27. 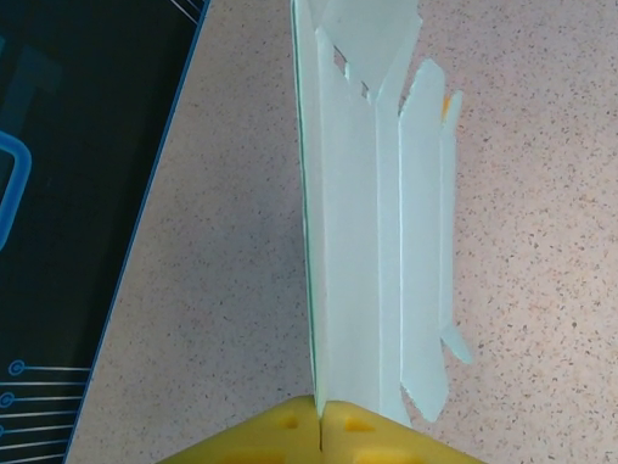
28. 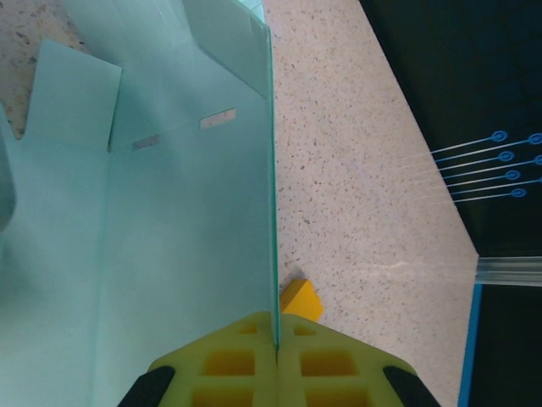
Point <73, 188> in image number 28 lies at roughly 17cm from the camera.
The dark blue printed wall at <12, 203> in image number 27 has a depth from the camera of 51cm.
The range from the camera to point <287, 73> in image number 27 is 58cm.
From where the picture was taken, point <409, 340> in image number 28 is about 39cm away.
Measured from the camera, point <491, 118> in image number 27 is 45cm away.
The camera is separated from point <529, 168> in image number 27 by 42cm.
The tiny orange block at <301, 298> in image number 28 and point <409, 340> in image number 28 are 22cm apart.
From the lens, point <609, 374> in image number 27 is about 35cm away.
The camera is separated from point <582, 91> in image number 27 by 42cm.
